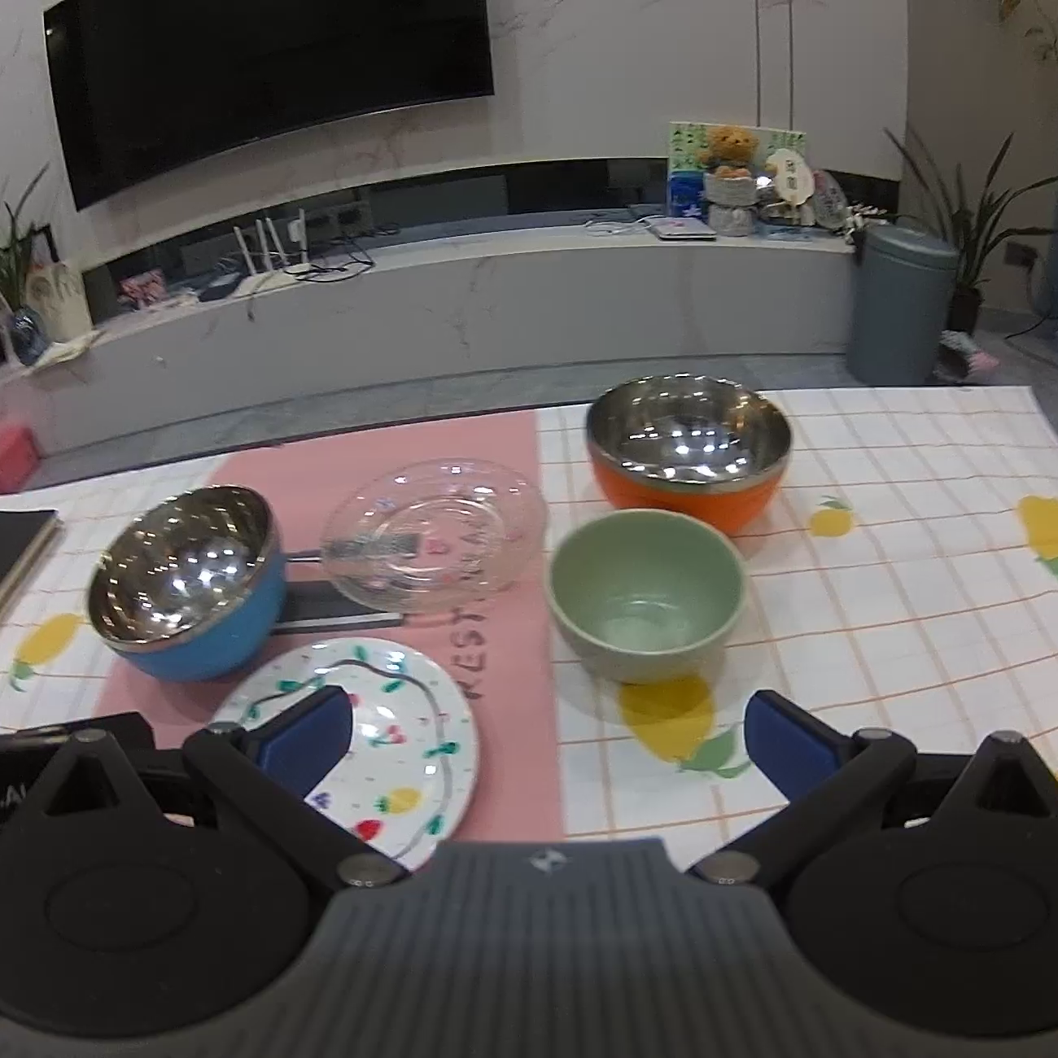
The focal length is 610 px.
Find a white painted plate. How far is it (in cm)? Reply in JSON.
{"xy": [404, 784], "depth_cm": 26.7}
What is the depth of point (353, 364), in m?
1.449
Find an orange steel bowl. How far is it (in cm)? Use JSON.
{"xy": [697, 446], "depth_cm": 38.8}
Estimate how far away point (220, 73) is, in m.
1.020
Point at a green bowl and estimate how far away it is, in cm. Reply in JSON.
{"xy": [643, 589], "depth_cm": 33.4}
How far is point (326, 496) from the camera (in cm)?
45.5
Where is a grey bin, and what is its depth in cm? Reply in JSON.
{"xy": [906, 281], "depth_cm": 116.0}
